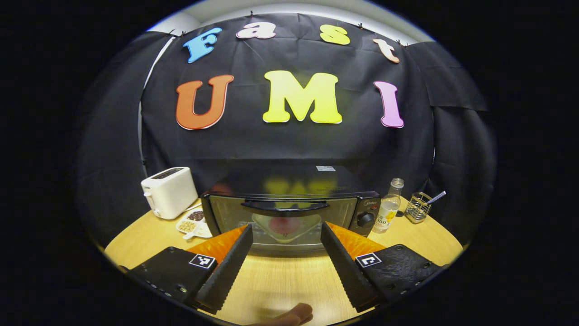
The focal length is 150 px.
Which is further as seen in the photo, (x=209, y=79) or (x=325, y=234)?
(x=209, y=79)

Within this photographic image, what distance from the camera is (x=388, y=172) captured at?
69.1 cm

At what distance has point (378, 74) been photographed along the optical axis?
0.56 metres

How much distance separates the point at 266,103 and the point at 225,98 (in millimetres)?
206

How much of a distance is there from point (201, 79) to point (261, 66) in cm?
32.4

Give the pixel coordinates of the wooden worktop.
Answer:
[280,285]

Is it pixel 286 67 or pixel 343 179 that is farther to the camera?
pixel 286 67

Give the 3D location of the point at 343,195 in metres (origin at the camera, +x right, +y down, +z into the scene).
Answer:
(0.095, 0.057, 0.228)

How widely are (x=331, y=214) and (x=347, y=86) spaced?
2.307 feet

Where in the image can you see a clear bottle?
(388,207)

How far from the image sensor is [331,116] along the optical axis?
0.63m

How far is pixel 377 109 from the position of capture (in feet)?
2.00

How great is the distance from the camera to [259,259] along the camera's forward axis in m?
0.28

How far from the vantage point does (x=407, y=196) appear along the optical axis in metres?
0.74

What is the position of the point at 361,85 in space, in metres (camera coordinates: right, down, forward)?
(0.394, -0.484, 0.588)

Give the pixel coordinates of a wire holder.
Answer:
[417,207]

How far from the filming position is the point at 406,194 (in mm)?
737

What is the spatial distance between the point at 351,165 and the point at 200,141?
75.5 cm

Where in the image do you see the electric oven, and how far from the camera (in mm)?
[289,213], 204 mm

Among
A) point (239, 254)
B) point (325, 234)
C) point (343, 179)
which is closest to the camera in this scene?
point (239, 254)

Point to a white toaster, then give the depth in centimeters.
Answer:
(169, 191), 36.8 centimeters

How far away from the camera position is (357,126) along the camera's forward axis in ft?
2.07
